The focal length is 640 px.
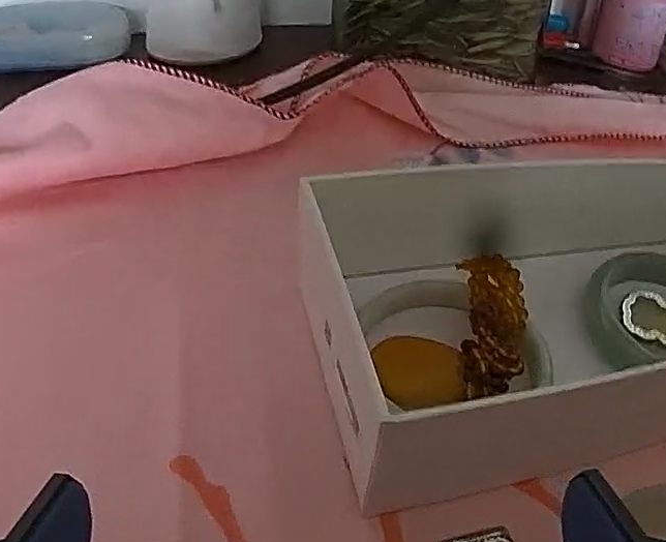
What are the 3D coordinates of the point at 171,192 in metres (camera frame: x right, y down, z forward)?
(-0.069, -0.034, 0.266)

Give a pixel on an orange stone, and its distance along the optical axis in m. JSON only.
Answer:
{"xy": [415, 369], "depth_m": 0.188}

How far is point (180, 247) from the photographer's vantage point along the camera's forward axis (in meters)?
0.241

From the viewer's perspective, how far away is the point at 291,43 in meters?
0.408

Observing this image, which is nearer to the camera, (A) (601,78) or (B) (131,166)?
(B) (131,166)

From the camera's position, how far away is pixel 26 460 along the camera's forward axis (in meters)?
0.168

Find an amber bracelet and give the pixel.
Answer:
(494, 328)

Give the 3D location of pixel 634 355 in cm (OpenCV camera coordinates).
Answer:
(10.5, 2.8, 20.4)

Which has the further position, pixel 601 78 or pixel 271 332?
pixel 601 78

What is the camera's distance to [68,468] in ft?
0.551

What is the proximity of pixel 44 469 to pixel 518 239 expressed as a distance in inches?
7.29

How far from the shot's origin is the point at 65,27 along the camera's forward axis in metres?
0.371

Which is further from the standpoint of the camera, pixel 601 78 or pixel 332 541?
pixel 601 78

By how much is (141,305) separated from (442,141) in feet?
0.562

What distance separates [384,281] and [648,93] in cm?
29.6

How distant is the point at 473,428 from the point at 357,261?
0.309 feet

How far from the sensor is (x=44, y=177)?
246 millimetres

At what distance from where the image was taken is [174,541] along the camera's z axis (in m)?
0.155

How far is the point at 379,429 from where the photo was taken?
5.42 inches
